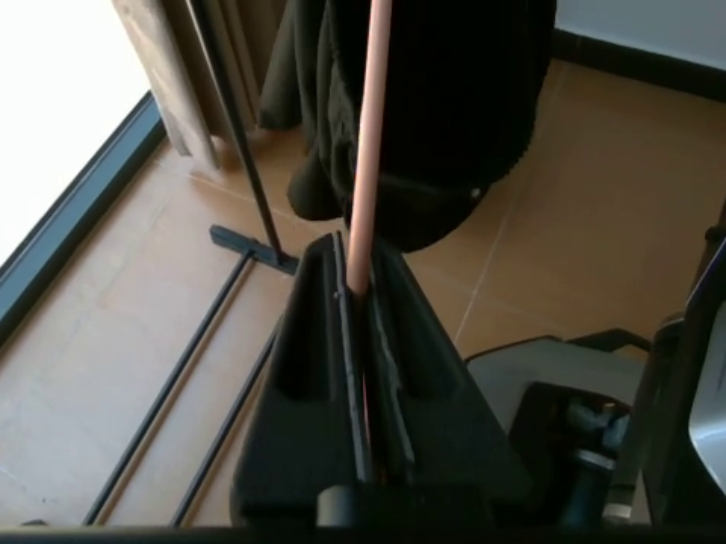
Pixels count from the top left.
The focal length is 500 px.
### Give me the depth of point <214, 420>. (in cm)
104.0 cm

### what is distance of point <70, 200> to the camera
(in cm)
126.6 cm

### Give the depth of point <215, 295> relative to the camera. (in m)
1.170 m

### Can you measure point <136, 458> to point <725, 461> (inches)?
40.8 in

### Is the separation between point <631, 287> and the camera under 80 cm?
no

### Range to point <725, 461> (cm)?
28.9 cm

